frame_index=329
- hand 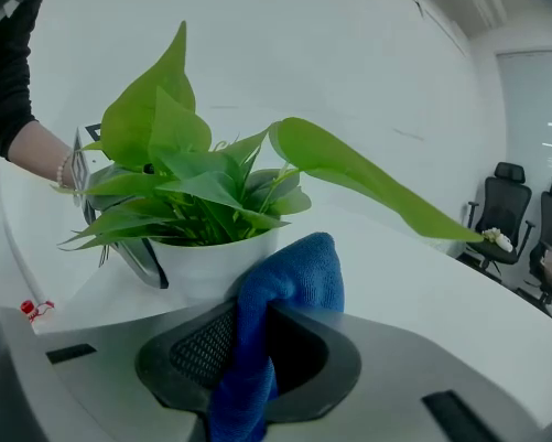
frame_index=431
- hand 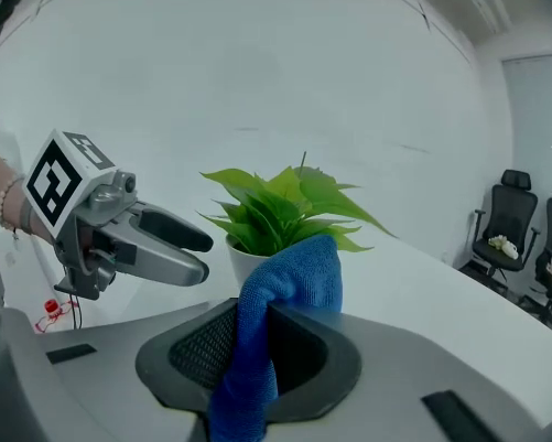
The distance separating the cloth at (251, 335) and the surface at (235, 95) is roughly 56.6cm.
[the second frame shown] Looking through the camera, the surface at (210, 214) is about 51.5cm away.
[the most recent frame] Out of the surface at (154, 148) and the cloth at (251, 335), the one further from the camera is the surface at (154, 148).
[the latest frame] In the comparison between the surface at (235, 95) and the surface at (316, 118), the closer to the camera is the surface at (235, 95).
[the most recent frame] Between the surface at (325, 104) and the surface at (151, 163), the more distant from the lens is the surface at (325, 104).
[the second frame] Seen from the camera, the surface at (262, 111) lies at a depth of 45.3cm.
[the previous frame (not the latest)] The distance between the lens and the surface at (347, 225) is 52.6cm.
